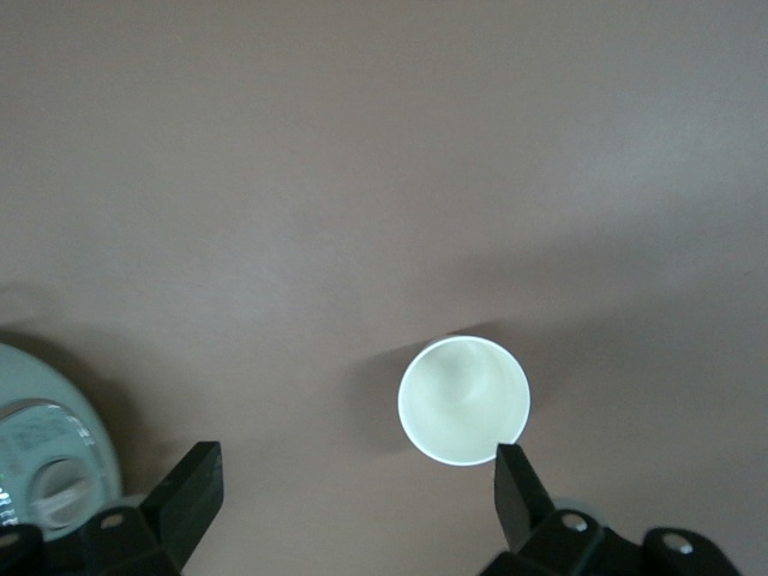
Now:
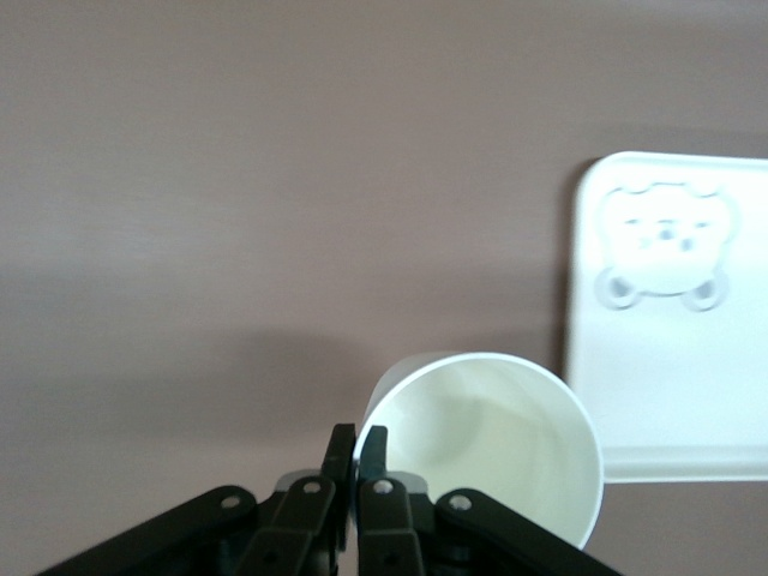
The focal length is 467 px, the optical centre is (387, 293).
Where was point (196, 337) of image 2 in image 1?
[540, 200]
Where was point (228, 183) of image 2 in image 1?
[531, 65]
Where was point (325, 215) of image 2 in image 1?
[618, 65]
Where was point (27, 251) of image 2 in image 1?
[391, 170]
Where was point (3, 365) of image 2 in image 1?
[397, 265]
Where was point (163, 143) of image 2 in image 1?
[471, 50]
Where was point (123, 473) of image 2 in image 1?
[511, 329]
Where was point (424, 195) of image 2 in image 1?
[699, 18]
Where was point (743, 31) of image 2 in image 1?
out of view
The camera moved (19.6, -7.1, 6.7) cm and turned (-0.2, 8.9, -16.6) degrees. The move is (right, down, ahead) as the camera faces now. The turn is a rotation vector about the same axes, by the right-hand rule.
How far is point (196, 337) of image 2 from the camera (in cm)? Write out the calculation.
Same point in image 1: (540, 200)
Lens distortion: small
Corrected for the turn = (540, 200) rotated by (0.2, -8.9, 16.6) degrees = (483, 238)
Parallax in x = 483 - 196 = 287 px
Pixels from centre = 483 - 387 = 96 px
Depth = (focal length · move right - pixels from centre · move ahead) / parallax = (467 · 19.6 - 96 · 6.7) / 287 = (9153.2 - 643.2) / 287 = 8510 / 287 = 29.7 cm
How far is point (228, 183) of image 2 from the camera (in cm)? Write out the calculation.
Same point in image 1: (531, 65)
Lens distortion: small
Corrected for the turn = (531, 65) rotated by (0.2, -8.9, 16.6) degrees = (512, 111)
Parallax in x = 512 - 228 = 284 px
Pixels from centre = 512 - 387 = 125 px
Depth = (focal length · move right - pixels from centre · move ahead) / parallax = (467 · 19.6 - 125 · 6.7) / 284 = (9153.2 - 837.5) / 284 = 8315.7 / 284 = 29.3 cm
